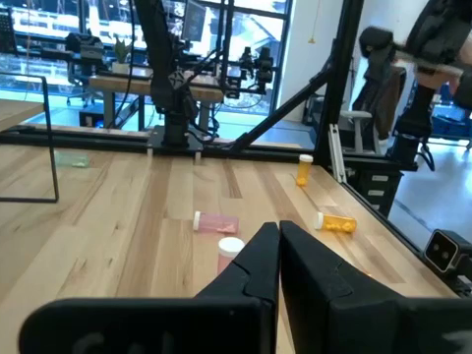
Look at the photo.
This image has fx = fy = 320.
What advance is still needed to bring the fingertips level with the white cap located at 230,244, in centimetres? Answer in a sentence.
The fingertips would draw even with the white cap located at 230,244 after a forward move of 18.4 cm.
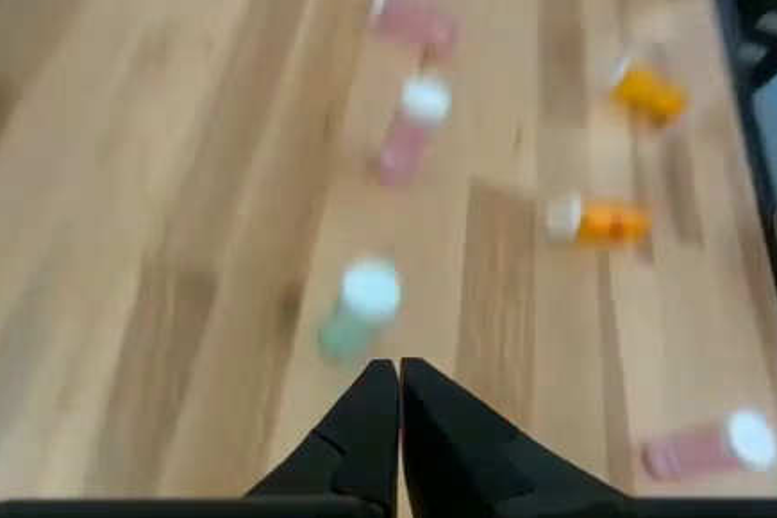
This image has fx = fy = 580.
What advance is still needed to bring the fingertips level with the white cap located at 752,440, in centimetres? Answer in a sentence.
The fingertips would draw even with the white cap located at 752,440 after a forward move of 12.9 cm.
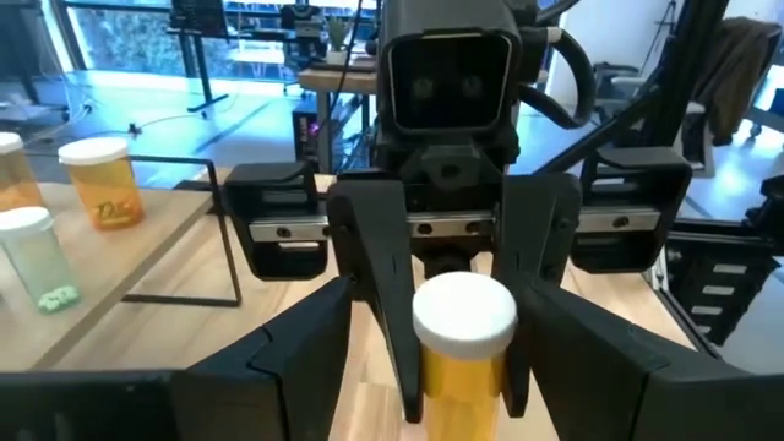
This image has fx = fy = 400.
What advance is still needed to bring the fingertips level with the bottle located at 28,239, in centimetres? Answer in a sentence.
The fingertips would draw even with the bottle located at 28,239 after a forward move of 10.8 cm.
